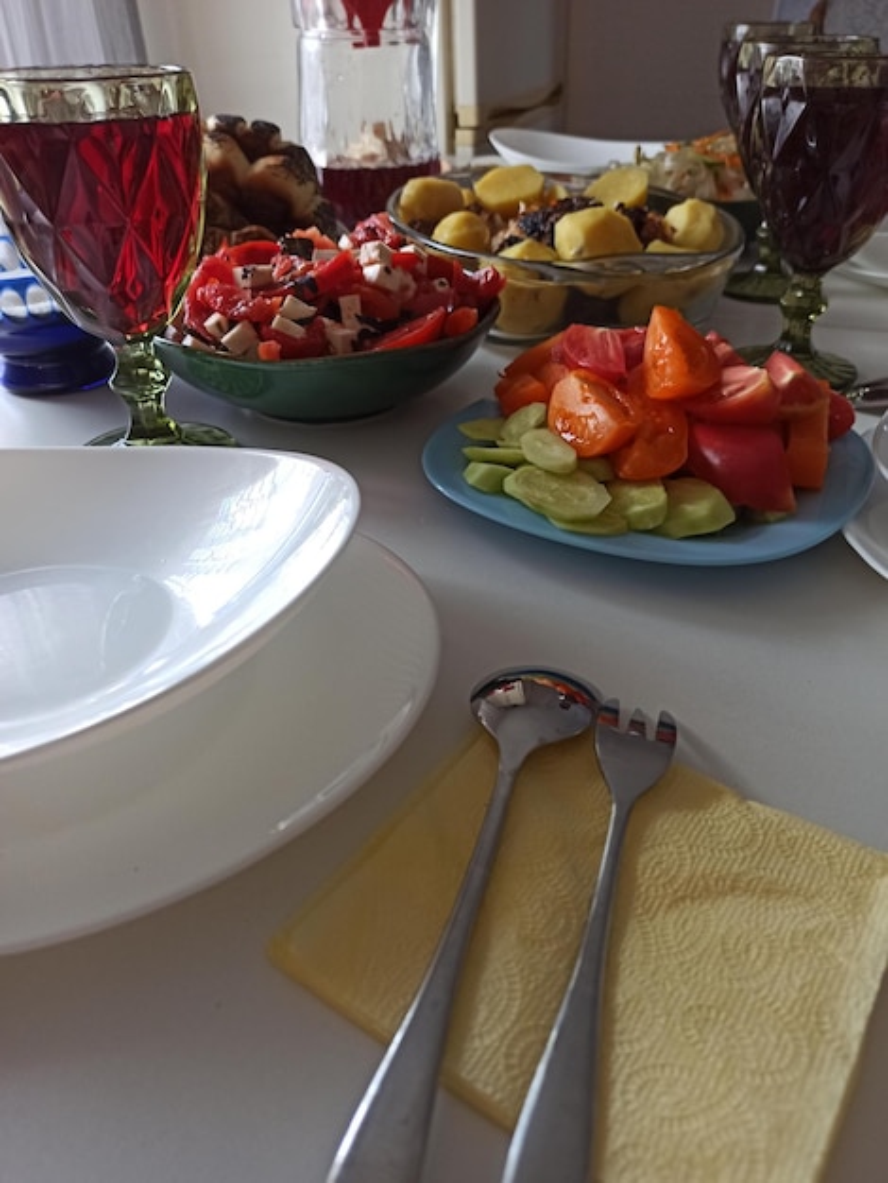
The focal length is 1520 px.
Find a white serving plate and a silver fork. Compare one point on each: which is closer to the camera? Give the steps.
White serving plate: pixel (565, 150), depth ≈ 123.1 cm
Silver fork: pixel (579, 1013), depth ≈ 48.6 cm
Comparison: 48.6 < 123.1
Closer: silver fork
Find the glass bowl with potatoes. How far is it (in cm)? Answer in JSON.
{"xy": [573, 244], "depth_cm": 86.0}
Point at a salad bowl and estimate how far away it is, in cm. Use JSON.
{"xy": [325, 377], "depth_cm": 73.6}
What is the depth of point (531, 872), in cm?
52.5
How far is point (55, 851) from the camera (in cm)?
51.7
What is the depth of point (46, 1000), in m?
0.51
